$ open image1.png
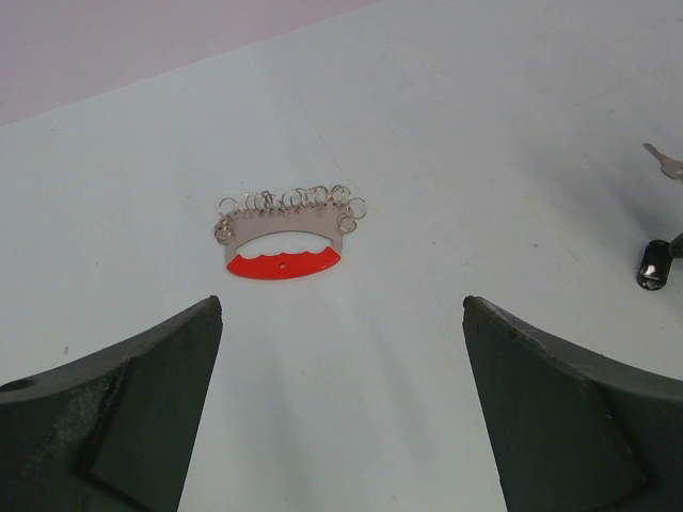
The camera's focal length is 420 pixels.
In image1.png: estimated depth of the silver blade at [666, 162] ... 44.0 cm
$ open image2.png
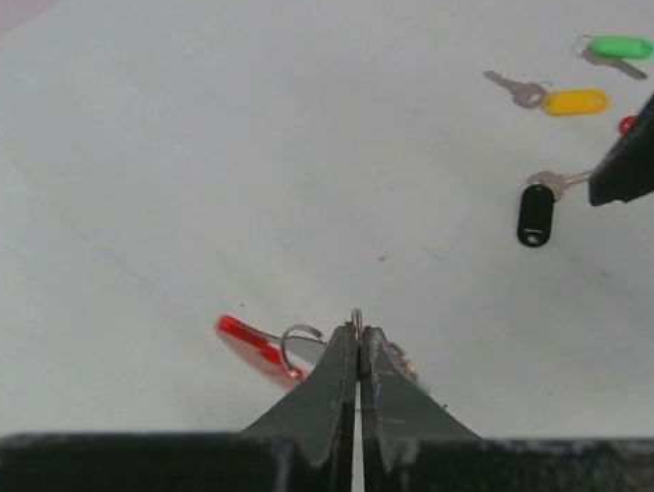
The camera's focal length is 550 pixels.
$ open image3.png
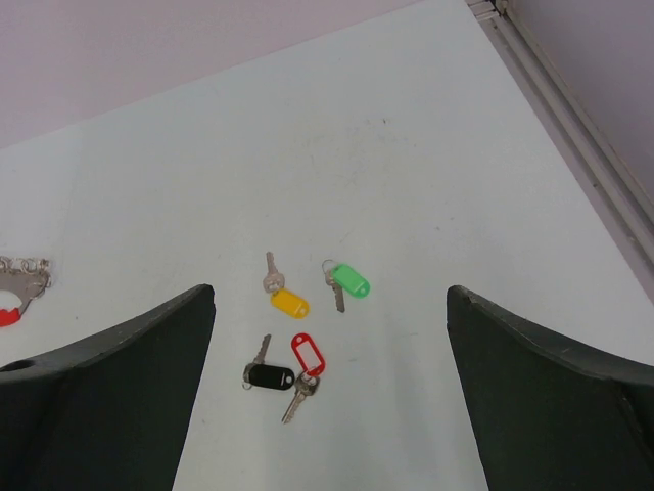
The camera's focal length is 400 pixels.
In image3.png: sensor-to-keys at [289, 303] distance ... 43.3 cm
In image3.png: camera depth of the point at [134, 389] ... 9.0 cm
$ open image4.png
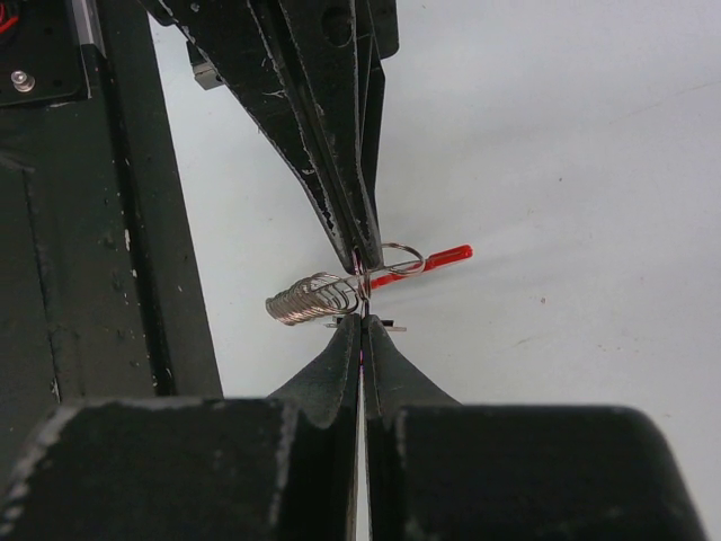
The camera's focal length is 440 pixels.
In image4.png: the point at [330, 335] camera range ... 32.0 cm
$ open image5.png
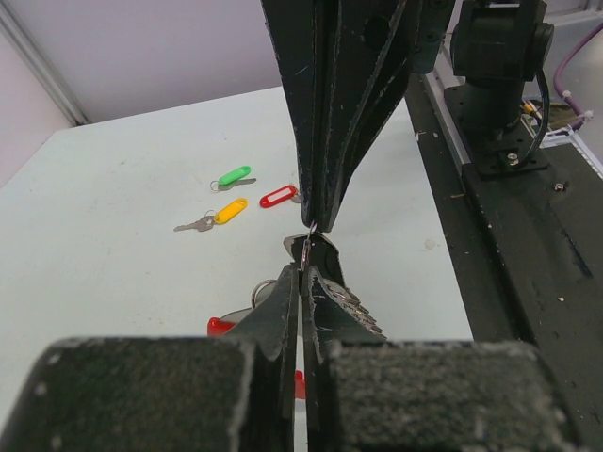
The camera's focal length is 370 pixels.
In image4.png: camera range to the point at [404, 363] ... 9.9 cm
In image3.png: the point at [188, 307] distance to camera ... 12.4 cm
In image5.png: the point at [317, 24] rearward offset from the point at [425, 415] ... 8.4 cm
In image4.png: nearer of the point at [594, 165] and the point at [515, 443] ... the point at [515, 443]
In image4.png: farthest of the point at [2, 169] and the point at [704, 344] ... the point at [704, 344]
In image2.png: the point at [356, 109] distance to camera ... 44.3 cm
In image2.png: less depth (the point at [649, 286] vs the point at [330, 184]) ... the point at [649, 286]
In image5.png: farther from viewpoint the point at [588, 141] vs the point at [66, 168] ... the point at [66, 168]
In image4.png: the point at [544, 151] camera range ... 35.5 cm
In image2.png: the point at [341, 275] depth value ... 37.1 cm
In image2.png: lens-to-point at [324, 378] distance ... 10.4 cm
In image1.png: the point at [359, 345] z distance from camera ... 38.3 cm
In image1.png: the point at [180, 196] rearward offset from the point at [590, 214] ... 6.4 cm
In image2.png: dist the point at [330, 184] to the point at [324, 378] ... 31.4 cm
